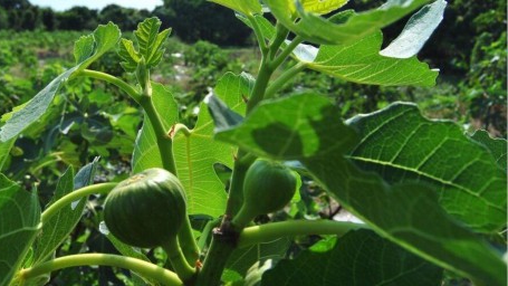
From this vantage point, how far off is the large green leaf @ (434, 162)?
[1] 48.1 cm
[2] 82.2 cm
[1]
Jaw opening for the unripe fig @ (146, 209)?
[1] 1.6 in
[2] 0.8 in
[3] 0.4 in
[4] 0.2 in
[1]
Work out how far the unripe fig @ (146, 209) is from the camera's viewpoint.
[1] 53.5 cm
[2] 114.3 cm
[1]
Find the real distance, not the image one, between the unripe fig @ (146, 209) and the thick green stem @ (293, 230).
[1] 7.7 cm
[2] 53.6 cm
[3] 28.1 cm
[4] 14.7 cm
[1]
